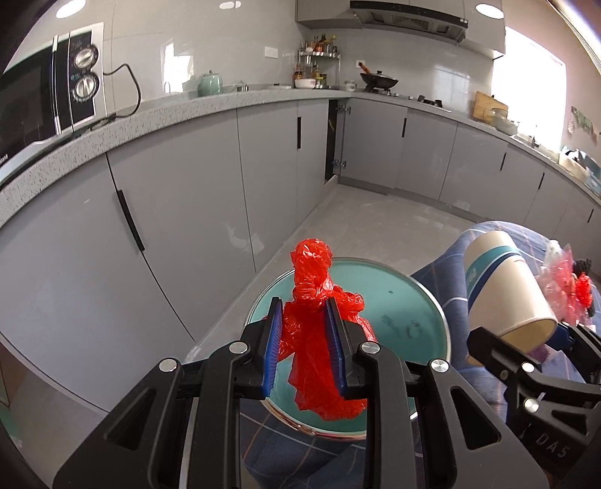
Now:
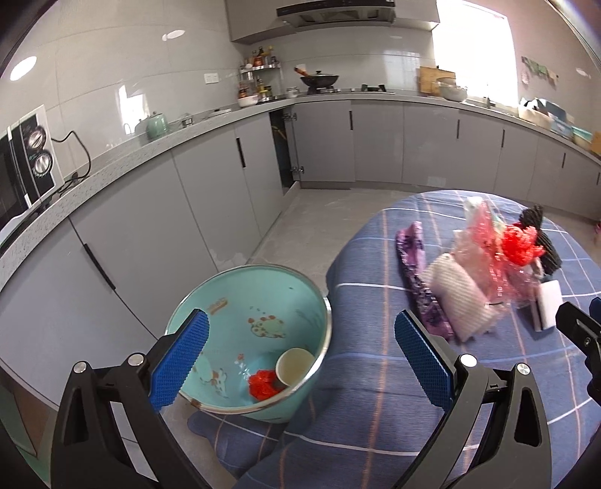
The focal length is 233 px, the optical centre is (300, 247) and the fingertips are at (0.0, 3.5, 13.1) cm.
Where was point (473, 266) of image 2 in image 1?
[553, 301]
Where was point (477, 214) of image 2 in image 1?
[557, 257]
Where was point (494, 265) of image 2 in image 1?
[570, 303]
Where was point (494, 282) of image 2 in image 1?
[568, 317]
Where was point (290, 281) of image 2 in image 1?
[395, 284]
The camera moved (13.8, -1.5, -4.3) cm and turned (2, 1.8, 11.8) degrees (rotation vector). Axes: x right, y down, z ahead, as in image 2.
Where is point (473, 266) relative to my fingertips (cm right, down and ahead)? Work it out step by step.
In image 1: (553, 301)
Lens distortion: too large to triangulate
Estimated depth ≈ 19.8 cm
Right of the camera ≈ 18.5 cm
Down from the camera ≈ 2.1 cm
From the fingertips = (right, down, depth) − fingertips = (18.5, 2.1, 19.8) − (0.0, 3.5, 13.1) = (18.5, -1.4, 6.7) cm
Between the fingers? no
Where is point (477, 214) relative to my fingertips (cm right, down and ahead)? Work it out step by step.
In image 1: (557, 257)
Lens distortion: too large to triangulate
Estimated depth ≈ 21.0 cm
Right of the camera ≈ 20.4 cm
Down from the camera ≈ -3.8 cm
From the fingertips = (right, down, depth) − fingertips = (20.4, -3.8, 21.0) − (0.0, 3.5, 13.1) = (20.4, -7.3, 7.9) cm
Between the fingers? no
